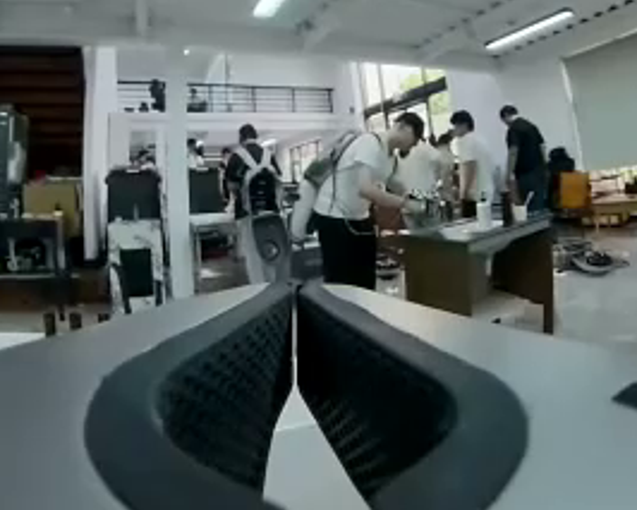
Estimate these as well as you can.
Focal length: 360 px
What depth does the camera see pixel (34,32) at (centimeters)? around 229.8 centimeters
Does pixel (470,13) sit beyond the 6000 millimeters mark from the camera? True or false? false
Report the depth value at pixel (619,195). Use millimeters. around 4145 millimeters
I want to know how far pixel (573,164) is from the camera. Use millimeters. around 4747 millimeters
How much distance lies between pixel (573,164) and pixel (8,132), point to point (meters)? around 7.097 meters
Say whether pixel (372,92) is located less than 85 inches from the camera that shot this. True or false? false
